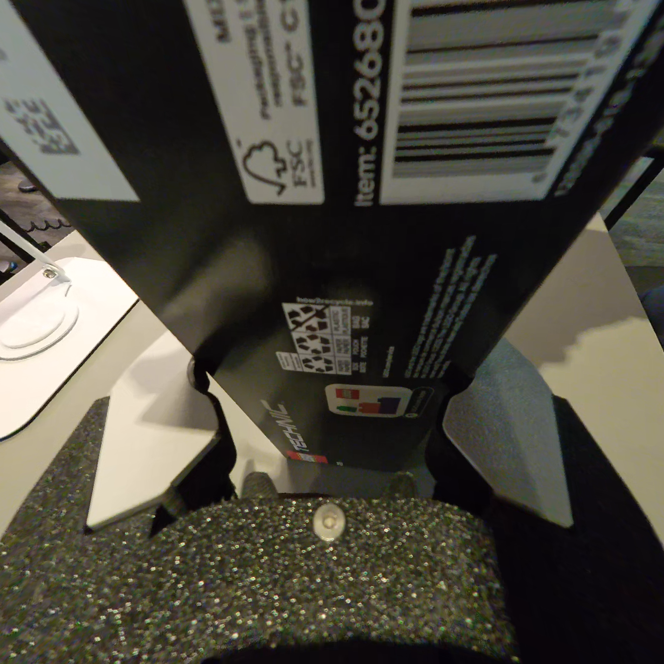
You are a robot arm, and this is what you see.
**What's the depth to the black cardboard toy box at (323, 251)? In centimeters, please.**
From the lens, the black cardboard toy box at (323, 251) is about 5.1 cm away.

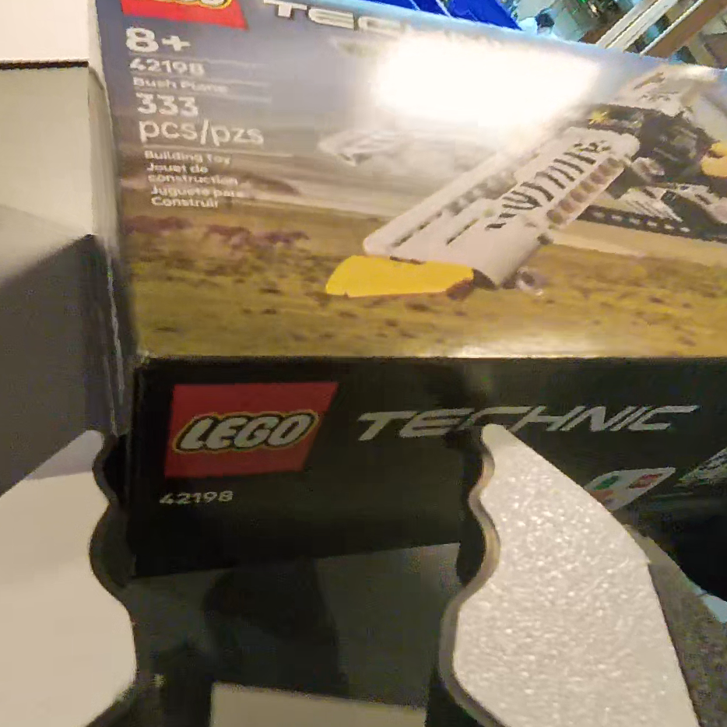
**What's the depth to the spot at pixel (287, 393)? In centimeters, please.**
From the lens, the spot at pixel (287, 393) is about 10.6 cm away.

